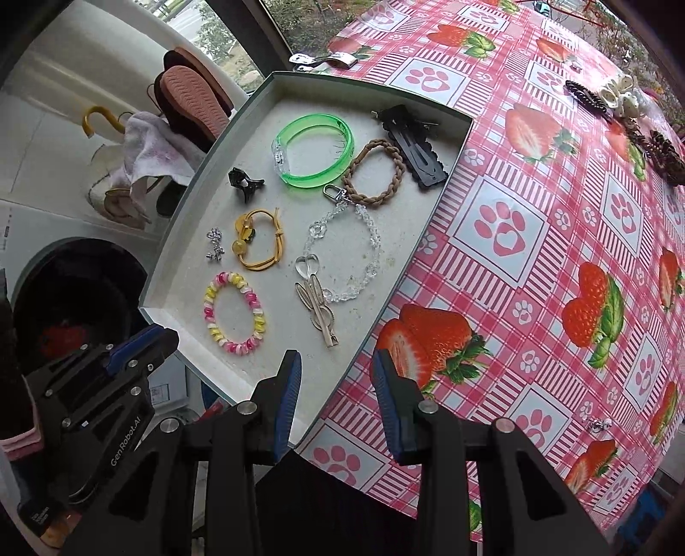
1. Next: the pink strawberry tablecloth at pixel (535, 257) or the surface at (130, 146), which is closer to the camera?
pink strawberry tablecloth at pixel (535, 257)
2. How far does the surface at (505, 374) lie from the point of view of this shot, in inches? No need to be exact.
7
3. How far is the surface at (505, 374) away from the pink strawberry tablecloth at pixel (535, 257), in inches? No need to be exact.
4
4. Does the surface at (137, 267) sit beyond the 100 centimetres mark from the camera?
No
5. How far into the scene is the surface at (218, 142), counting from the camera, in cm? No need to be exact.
21
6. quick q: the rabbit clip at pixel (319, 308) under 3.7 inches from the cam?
No
